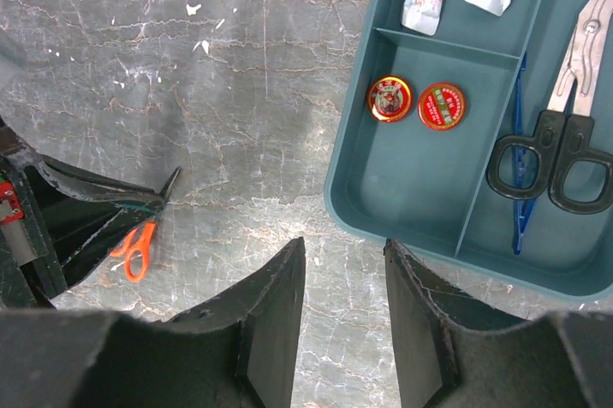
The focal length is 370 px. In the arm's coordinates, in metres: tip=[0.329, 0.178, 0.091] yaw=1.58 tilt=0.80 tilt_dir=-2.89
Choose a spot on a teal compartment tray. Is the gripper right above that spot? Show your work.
Teal compartment tray: pixel (409, 193)
Spot straight below the gripper: (374, 219)
Gap right in the picture ≈ 0.019 m
Gap up in the picture ≈ 0.014 m
Picture right, in the arm's axes = (cos(yaw), sin(yaw)) = (cos(1.58), sin(1.58)) = (-0.009, 1.000)
Picture up, in the arm's axes = (-sin(yaw), cos(yaw)) = (-1.000, -0.009)
Move = gap right × picture right + gap up × picture up = 0.019 × (-0.009, 1.000) + 0.014 × (-1.000, -0.009) = (-0.014, 0.019) m
Goal = tip + move = (0.329, 0.178) + (-0.014, 0.019) = (0.315, 0.197) m
Distance to move = √((-0.014)² + 0.019²) = 0.024 m
Lined up (within 0.02 m)? 0.024 ≥ 0.02, so no
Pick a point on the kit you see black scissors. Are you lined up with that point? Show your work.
Kit you see black scissors: pixel (557, 143)
Spot straight below the gripper: (374, 219)
Gap right in the picture ≈ 0.093 m
Gap up in the picture ≈ 0.042 m
Picture right, in the arm's axes = (cos(yaw), sin(yaw)) = (cos(1.58), sin(1.58)) = (-0.009, 1.000)
Picture up, in the arm's axes = (-sin(yaw), cos(yaw)) = (-1.000, -0.009)
Move = gap right × picture right + gap up × picture up = 0.093 × (-0.009, 1.000) + 0.042 × (-1.000, -0.009) = (-0.043, 0.093) m
Goal = tip + move = (0.329, 0.178) + (-0.043, 0.093) = (0.286, 0.271) m
Distance to move = √((-0.043)² + 0.093²) = 0.102 m
Lined up (within 0.02 m)? 0.102 ≥ 0.02, so no
